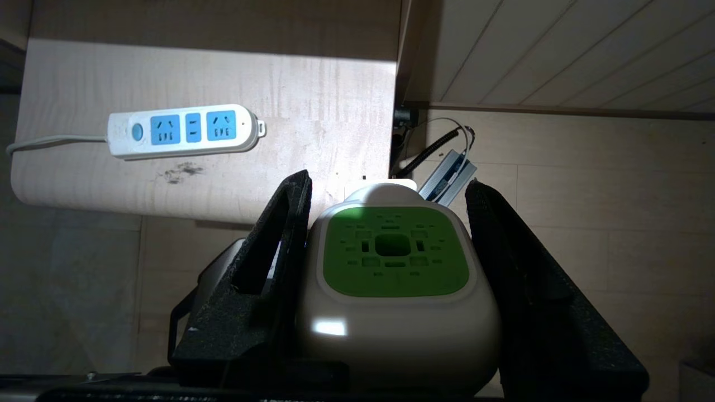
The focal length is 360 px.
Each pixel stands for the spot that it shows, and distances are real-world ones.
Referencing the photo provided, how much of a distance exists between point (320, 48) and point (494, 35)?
503mm

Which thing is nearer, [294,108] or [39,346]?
[294,108]

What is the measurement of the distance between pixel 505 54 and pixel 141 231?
1.280 m

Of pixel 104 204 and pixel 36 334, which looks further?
pixel 36 334

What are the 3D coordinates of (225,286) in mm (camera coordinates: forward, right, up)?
(77, -29, -19)

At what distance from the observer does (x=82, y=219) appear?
1.248 m

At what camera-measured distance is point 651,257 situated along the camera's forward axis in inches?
46.68

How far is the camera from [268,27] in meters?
0.500

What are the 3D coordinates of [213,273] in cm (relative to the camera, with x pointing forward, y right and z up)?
(101.3, -40.8, -20.6)

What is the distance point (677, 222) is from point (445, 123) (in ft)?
2.780

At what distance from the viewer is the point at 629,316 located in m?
1.173

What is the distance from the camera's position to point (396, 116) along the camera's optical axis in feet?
1.648

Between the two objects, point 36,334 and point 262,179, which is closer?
point 262,179

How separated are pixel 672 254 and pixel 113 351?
1.979 meters

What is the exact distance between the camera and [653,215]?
119.7 cm

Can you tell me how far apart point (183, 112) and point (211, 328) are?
0.446 metres

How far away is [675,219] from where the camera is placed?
119.2 cm

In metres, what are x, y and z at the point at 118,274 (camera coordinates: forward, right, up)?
(1.273, -0.856, -0.266)

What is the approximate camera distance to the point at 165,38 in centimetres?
50.3

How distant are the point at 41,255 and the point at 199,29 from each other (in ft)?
4.178

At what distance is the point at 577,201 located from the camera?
1216 mm
